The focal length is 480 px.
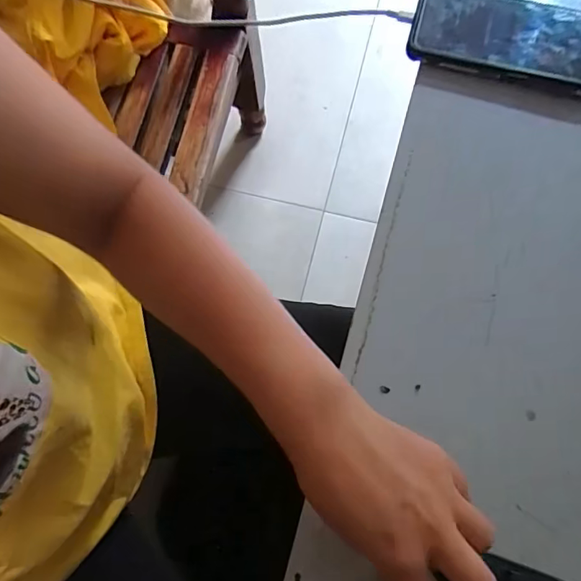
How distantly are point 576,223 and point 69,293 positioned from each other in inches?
14.41

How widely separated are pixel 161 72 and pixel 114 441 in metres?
0.594

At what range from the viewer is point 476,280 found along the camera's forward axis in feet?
1.123

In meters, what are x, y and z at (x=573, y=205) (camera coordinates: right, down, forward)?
(0.219, -0.065, 0.363)

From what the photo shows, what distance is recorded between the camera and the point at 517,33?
1.332 feet

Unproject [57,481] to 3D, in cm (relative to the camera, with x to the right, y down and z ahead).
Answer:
(-15.0, 12.5, 30.8)

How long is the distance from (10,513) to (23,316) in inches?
4.60

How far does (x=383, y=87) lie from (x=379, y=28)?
0.117 metres

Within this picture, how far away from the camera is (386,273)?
13.85 inches

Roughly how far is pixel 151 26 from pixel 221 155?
409 millimetres

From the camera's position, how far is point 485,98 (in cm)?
40.0

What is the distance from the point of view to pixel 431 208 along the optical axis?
365 mm

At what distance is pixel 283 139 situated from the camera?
1.220 meters

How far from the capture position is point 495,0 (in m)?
0.419

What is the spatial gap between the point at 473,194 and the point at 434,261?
6.3 centimetres

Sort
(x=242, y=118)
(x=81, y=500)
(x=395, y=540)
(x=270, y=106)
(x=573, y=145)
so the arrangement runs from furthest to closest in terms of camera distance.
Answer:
(x=270, y=106), (x=242, y=118), (x=573, y=145), (x=81, y=500), (x=395, y=540)

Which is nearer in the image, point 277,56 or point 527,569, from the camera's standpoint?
point 527,569

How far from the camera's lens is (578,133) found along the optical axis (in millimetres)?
385

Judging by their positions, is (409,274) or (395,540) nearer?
(395,540)

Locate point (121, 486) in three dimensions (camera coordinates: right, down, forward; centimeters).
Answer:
(-14.8, 17.3, 41.6)

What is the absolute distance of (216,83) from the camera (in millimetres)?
745

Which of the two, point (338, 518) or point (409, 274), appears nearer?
point (338, 518)

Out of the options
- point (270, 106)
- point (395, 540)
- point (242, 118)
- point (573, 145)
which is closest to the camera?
point (395, 540)
